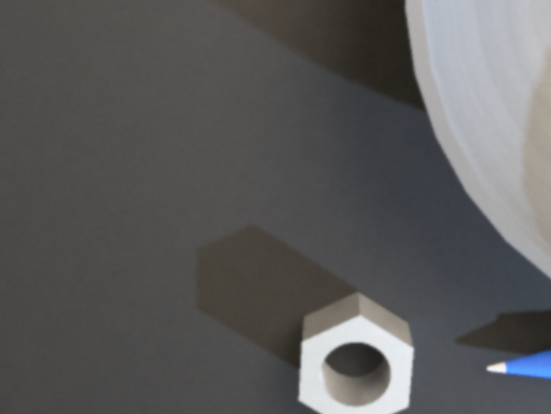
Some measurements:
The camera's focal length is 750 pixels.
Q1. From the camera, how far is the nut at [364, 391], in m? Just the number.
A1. 0.187

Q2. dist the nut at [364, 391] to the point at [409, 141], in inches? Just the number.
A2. 2.4

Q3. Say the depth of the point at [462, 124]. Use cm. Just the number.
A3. 14.7

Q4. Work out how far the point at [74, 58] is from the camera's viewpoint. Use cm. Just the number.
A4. 17.5

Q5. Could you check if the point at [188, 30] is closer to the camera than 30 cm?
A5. Yes.

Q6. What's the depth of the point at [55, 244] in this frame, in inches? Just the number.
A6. 7.4

